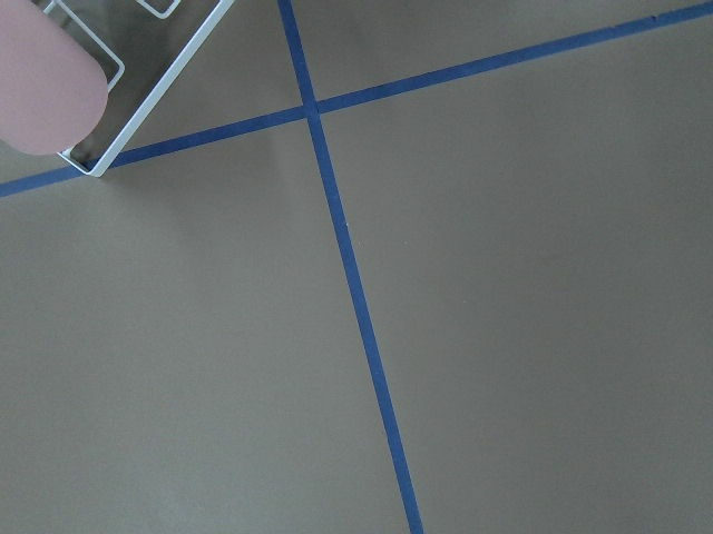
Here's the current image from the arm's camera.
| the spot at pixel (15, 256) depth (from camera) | 39.6 cm. |
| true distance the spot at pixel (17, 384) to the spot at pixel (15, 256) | 9.9 cm. |
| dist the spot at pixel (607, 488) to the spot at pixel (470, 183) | 25.7 cm. |
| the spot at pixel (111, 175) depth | 39.4 cm. |
